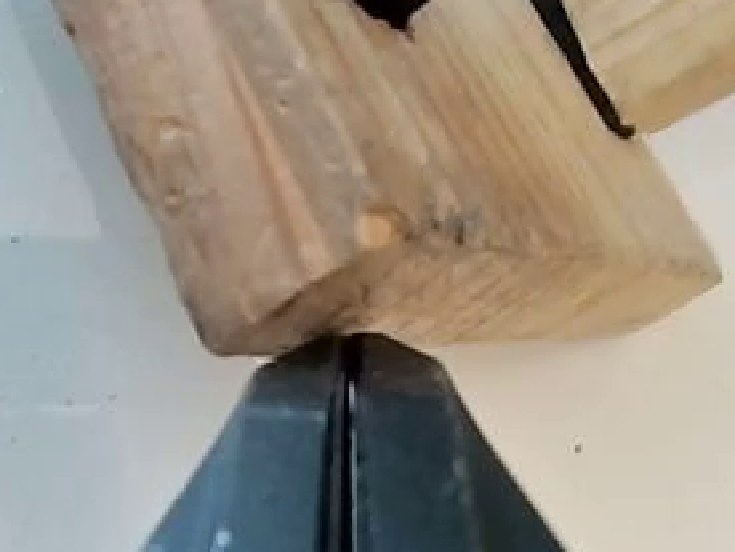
What's the as-the-crow-flies distance from the spot at pixel (379, 244) to the spot at pixel (464, 417) (mm)?
approx 19 millimetres
Can you tell how far the spot at pixel (296, 244) is from the camera (mm)?
Estimated at 81 millimetres.
The spot at pixel (432, 510) from the spot at pixel (296, 244), distance (mm)?
Somewhere around 30 millimetres.
Tell me how far into the scene the spot at pixel (379, 244) sits, measured from the camera. Measure in mm.
It's roughly 79 millimetres from the lens.
